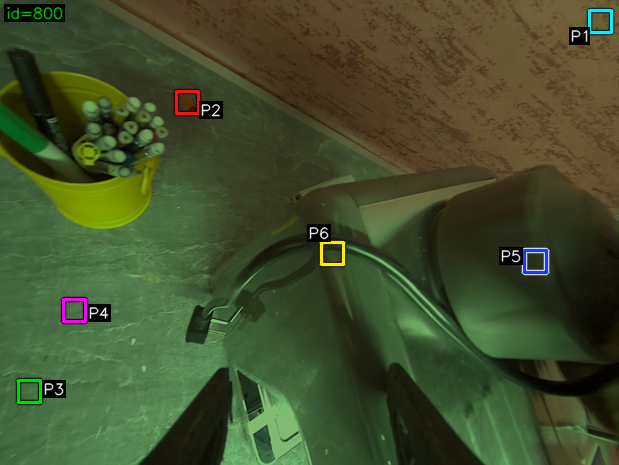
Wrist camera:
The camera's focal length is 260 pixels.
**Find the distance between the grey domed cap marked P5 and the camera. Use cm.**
8.7 centimeters

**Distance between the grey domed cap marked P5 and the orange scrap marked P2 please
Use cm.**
42.1 centimeters

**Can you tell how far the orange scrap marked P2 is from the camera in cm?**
37.1 centimeters

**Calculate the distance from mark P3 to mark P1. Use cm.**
69.3 centimeters

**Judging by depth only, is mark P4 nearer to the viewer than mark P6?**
no

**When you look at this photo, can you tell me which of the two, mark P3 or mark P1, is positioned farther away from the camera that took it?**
mark P1

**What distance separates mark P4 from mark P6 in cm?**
29.9 centimeters

